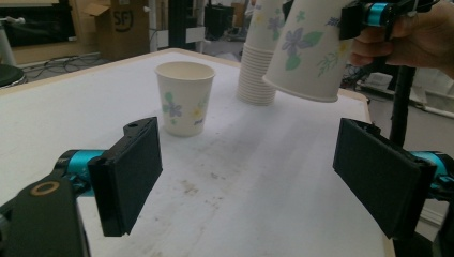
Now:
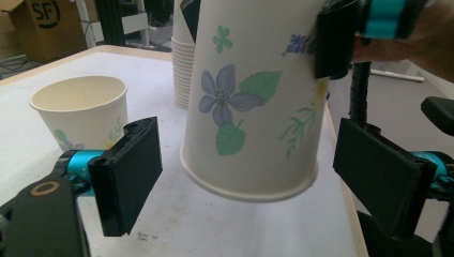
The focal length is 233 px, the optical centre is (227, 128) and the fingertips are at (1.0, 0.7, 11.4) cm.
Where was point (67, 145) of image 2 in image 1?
[171, 105]
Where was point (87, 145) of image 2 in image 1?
[183, 107]
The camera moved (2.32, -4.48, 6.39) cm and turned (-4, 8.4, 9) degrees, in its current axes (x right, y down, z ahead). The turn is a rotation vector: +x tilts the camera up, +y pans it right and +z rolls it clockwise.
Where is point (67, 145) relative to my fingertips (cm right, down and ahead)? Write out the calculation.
Match in image 1: (171, 105)
Lens distortion: small
With the camera's turn undone = (171, 105) rotated by (4, -8.4, -9) degrees = (128, 99)
Shift in x = 128 - 67 = 61 px
Pixels from centre = 128 - 227 = -99 px
Depth = (focal length · move right - pixels from centre · move ahead) / shift = (233 · 2.32 - (-99) · 6.39) / 61 = (540.56 - (-632.61)) / 61 = 1173.17 / 61 = 19.2 cm
Right of the camera = (x - centre x) · depth / focal length = (67 - 227) · 19.2 / 233 = -13.2 cm
Down from the camera = (y - centre y) · depth / focal length = (145 - 128) · 19.2 / 233 = 1.4 cm
From the fingertips = (right, down, depth) - fingertips = (-13.2, 1.4, 19.2) - (1.0, 0.7, 11.4) = (-14.2, 0.7, 7.8) cm
Between the fingers? no
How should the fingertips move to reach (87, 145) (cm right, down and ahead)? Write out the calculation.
Match in image 1: (183, 107)
Lens distortion: small
With the camera's turn undone = (183, 107) rotated by (4, -8.4, -9) degrees = (142, 100)
Shift in x = 142 - 87 = 55 px
Pixels from centre = 142 - 227 = -85 px
Depth = (focal length · move right - pixels from centre · move ahead) / shift = (233 · 2.32 - (-85) · 6.39) / 55 = (540.56 - (-543.15)) / 55 = 1083.71 / 55 = 19.7 cm
Right of the camera = (x - centre x) · depth / focal length = (87 - 227) · 19.7 / 233 = -11.8 cm
Down from the camera = (y - centre y) · depth / focal length = (145 - 128) · 19.7 / 233 = 1.4 cm
From the fingertips = (right, down, depth) - fingertips = (-11.8, 1.4, 19.7) - (1.0, 0.7, 11.4) = (-12.8, 0.7, 8.3) cm
Between the fingers? no
